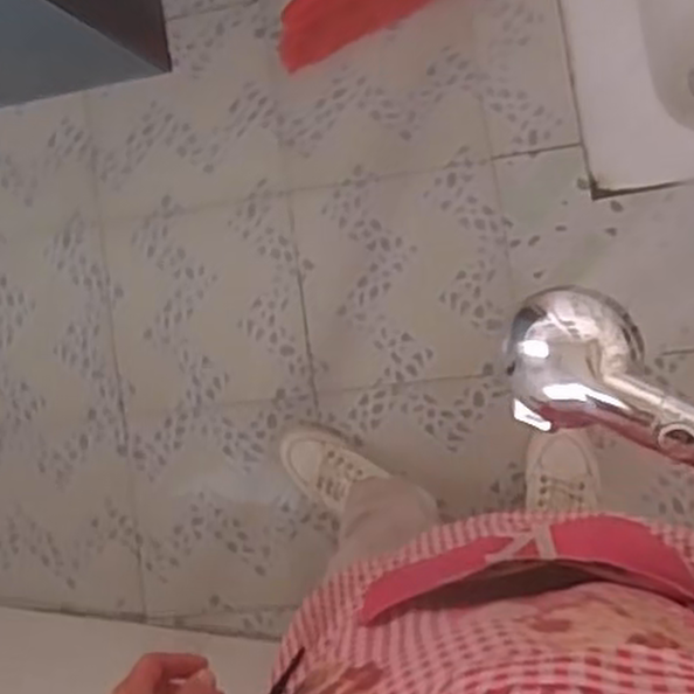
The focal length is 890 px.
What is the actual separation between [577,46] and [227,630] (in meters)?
0.996

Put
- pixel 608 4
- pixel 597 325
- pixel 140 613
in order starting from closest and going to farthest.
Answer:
pixel 597 325 → pixel 608 4 → pixel 140 613

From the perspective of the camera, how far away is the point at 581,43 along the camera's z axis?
4.150 ft

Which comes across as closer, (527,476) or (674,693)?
(674,693)

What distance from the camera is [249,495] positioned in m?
1.350

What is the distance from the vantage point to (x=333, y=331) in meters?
1.334

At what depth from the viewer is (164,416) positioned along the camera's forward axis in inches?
53.59

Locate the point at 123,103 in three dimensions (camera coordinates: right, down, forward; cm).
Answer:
(-34.7, -37.8, 131.7)

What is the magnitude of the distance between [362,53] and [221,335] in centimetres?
47.2

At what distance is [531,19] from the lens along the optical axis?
127.3 centimetres

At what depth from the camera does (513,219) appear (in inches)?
50.30

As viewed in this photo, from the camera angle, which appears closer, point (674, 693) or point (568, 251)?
point (674, 693)

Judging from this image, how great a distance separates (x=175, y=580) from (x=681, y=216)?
35.41 inches

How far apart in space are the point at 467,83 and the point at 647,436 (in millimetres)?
920

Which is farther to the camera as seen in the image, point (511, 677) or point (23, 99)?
point (23, 99)

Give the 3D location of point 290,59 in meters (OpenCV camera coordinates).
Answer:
(-0.080, -0.411, 1.226)

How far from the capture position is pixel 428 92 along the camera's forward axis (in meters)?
1.308

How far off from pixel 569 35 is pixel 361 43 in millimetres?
295

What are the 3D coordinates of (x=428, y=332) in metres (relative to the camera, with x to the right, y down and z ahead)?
(0.113, -0.024, 1.297)

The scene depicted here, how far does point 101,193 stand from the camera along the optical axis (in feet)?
4.419

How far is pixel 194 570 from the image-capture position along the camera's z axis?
1.372 meters

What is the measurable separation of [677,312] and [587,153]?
24.8 cm

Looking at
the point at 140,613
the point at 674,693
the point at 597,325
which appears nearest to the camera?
the point at 674,693
